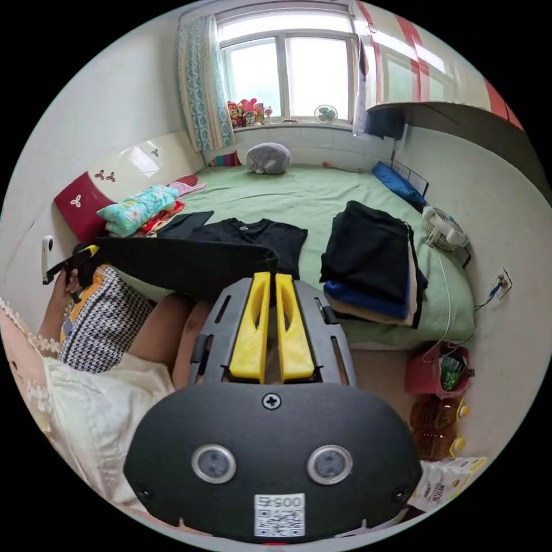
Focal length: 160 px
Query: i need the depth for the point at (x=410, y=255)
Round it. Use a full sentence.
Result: The point at (x=410, y=255) lies at roughly 0.38m from the camera.
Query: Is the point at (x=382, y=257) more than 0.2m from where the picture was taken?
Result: Yes.
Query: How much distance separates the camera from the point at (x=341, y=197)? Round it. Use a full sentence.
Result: The range from the camera to the point at (x=341, y=197) is 0.90m.
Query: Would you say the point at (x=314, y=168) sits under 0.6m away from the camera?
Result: No.
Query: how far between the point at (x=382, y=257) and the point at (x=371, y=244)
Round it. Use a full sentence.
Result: The point at (x=382, y=257) and the point at (x=371, y=244) are 0.05m apart.
